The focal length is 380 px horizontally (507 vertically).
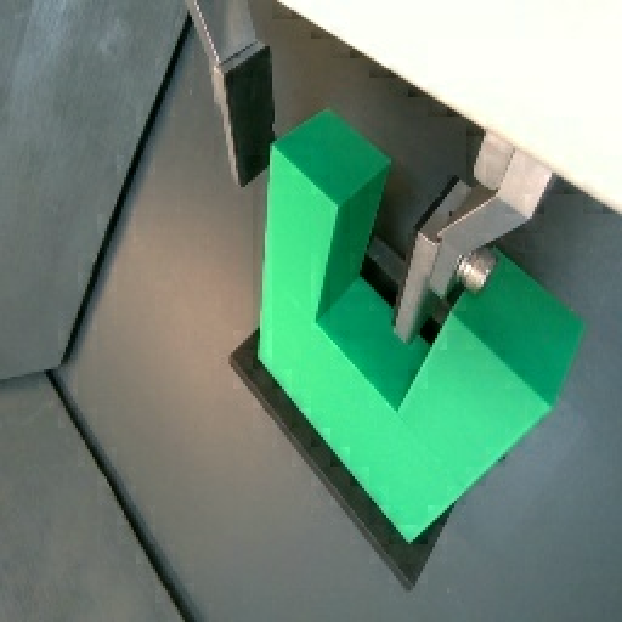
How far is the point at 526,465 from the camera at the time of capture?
0.176m

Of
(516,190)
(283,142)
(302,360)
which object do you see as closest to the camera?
(516,190)

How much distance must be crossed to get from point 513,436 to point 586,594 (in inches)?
4.51

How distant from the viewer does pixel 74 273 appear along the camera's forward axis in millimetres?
290

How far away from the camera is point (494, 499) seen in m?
0.181

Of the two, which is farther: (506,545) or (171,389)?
(171,389)

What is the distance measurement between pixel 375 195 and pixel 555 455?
12.5 cm

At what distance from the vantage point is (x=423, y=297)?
0.119 m

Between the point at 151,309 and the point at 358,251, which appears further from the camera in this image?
the point at 151,309

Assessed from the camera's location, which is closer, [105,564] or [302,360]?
[302,360]

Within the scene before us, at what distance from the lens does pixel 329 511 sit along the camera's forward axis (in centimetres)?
21.8

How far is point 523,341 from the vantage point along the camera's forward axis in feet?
0.331

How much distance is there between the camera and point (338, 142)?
0.132m

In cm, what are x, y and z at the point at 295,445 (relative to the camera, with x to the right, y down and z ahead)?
(-0.4, 5.0, 18.7)

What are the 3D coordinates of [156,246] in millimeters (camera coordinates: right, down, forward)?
(-107, -35, 274)

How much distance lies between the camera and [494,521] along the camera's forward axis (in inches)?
7.15

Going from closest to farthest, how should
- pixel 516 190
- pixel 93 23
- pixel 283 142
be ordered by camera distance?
1. pixel 516 190
2. pixel 283 142
3. pixel 93 23

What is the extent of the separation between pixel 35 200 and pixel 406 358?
27.3 cm

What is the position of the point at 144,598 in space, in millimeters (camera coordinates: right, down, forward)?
(-110, 149, 259)

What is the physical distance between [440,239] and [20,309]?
319 mm

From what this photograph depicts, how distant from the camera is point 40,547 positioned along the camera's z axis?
267 millimetres

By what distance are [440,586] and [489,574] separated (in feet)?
0.080

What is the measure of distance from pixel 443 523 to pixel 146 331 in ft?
0.714
